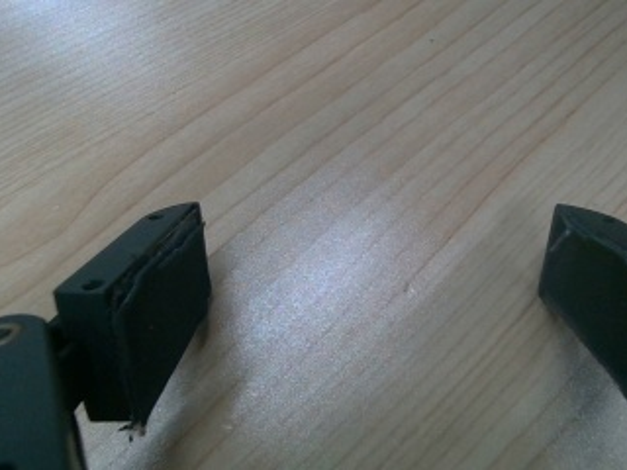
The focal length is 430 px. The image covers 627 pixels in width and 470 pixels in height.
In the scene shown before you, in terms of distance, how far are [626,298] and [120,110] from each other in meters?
0.136

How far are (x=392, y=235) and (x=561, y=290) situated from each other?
0.041 m

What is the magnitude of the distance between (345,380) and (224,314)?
33 mm

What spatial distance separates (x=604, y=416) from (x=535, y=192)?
0.188ft

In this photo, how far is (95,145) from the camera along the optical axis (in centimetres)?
12.6

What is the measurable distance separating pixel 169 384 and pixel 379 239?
0.060 meters

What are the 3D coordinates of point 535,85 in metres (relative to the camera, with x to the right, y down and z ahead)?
(0.070, -0.047, 0.128)

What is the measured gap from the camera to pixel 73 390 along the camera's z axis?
0.220ft

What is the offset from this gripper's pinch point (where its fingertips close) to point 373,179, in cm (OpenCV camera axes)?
(-0.3, -1.7, 0.6)

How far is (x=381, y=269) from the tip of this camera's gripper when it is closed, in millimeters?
8

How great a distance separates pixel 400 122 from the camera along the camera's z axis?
4.89 inches

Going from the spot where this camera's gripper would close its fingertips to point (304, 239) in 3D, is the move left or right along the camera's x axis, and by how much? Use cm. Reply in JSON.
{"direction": "left", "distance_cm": 2.1}

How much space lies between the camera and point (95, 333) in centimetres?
6.6

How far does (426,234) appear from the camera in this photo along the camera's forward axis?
0.109 meters

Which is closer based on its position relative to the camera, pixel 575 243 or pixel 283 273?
pixel 575 243

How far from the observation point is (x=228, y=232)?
0.369ft

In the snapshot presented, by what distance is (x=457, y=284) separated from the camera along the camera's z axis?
103mm

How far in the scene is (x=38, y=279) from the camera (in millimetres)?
110

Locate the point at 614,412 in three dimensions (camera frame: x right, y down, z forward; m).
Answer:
(0.067, 0.040, 0.089)

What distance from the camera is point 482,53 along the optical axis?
0.134 m

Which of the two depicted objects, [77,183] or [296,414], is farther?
[77,183]

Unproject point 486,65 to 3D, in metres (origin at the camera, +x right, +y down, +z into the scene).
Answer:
(0.056, -0.055, 0.132)

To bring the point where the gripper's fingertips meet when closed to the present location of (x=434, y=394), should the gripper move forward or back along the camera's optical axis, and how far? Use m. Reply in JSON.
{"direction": "back", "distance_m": 0.017}

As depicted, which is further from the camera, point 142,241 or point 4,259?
point 4,259

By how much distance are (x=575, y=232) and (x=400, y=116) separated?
63 millimetres
